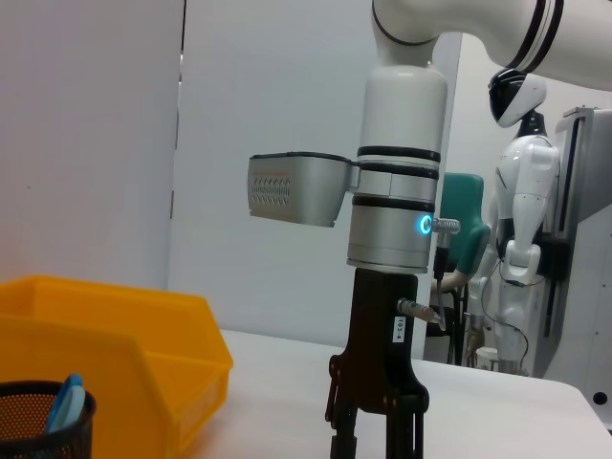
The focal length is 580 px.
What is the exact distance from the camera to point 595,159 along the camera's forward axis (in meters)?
1.862

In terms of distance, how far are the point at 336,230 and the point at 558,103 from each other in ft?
5.600

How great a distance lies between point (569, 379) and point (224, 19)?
5.539ft

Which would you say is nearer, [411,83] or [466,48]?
[411,83]

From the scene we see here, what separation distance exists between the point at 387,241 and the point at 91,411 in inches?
8.04

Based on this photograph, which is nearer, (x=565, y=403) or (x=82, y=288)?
(x=82, y=288)

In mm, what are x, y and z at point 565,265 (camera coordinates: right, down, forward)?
(875, 109, 1929)

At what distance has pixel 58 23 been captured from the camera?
59.2 cm

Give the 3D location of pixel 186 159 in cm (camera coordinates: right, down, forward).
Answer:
(-17.0, -11.1, 88.6)

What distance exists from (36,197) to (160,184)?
27.8 centimetres

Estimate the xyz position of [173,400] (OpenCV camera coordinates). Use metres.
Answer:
(-0.120, 0.161, 0.559)

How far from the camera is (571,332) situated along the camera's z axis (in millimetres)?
1935

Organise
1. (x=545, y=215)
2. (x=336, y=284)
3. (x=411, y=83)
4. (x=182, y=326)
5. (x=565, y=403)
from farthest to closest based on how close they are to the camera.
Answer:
(x=545, y=215) > (x=336, y=284) > (x=565, y=403) > (x=182, y=326) > (x=411, y=83)

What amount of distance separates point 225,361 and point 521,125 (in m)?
1.819

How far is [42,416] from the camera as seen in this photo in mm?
371

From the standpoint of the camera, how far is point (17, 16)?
0.532m

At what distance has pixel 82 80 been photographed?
25.35 inches

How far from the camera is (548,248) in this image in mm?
1940

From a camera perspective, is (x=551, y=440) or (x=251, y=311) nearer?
(x=551, y=440)

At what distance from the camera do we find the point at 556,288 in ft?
6.387

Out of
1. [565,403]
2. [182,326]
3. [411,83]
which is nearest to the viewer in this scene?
[411,83]

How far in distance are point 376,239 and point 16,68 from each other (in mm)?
383

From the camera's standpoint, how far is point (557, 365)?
195.8 centimetres
